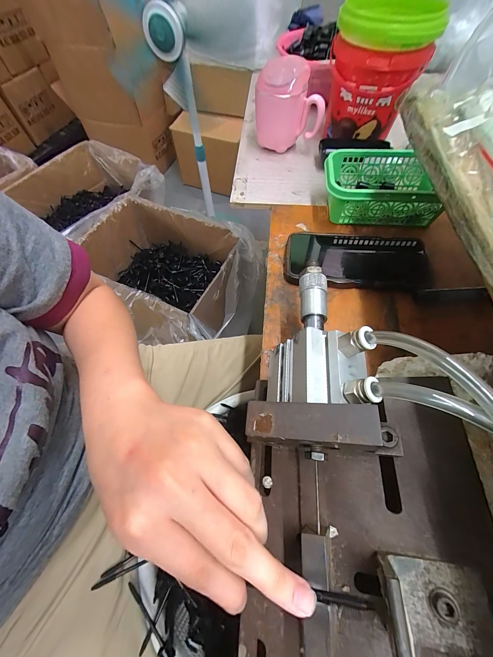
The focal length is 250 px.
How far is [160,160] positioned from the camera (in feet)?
5.252

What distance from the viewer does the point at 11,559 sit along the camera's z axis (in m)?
0.221

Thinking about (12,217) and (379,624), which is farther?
(12,217)

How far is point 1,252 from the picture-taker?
18.3 centimetres

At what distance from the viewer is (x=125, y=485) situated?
120 millimetres

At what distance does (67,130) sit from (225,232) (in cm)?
192.1

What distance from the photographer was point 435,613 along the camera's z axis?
13.1 centimetres

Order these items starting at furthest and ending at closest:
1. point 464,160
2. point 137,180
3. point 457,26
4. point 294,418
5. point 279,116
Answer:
point 137,180 > point 457,26 > point 279,116 > point 464,160 > point 294,418

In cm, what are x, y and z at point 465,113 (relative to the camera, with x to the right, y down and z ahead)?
(17.6, -17.2, 20.2)

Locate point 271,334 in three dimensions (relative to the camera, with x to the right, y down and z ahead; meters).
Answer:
(0.027, 0.006, 0.275)

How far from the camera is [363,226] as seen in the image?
0.344 m

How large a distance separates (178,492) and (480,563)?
0.169 meters

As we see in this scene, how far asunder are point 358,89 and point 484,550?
51.1 centimetres

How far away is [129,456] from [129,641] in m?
0.330

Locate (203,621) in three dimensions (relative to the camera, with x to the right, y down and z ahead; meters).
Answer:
(-0.051, 0.343, 0.295)

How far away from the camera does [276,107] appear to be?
37.9 centimetres

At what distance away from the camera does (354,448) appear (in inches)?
7.12

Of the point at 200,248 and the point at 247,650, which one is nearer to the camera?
the point at 247,650

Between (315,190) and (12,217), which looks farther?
(315,190)

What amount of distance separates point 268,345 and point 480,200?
0.193 metres

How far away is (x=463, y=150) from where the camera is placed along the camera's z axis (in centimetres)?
18.9

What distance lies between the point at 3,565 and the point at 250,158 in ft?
1.913

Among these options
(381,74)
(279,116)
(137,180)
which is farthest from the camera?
(137,180)
